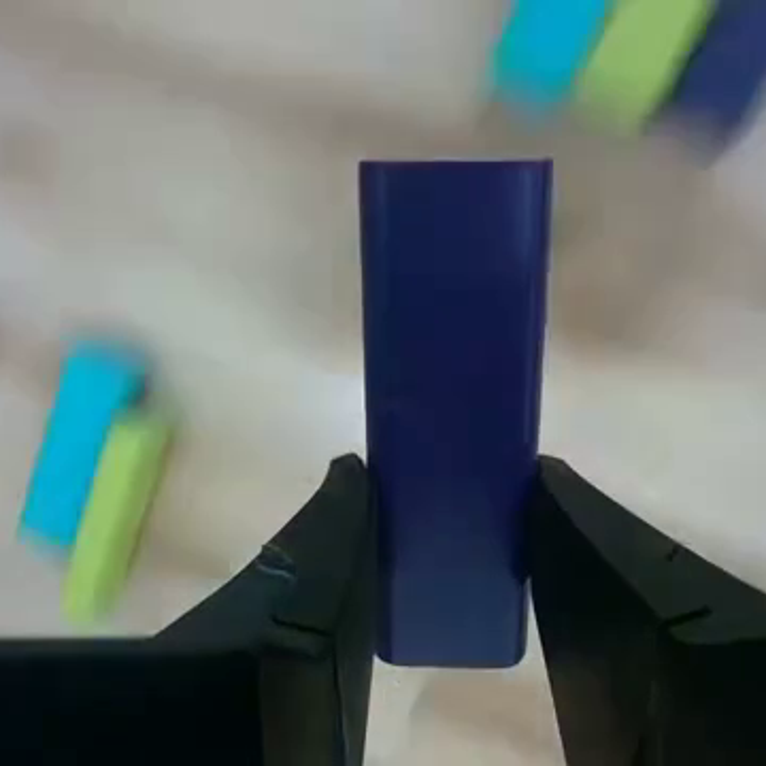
- the yellow-green block @ (137, 437) width, estimated: 19mm
- the yellow-green block @ (137, 437) depth from viewpoint: 223mm
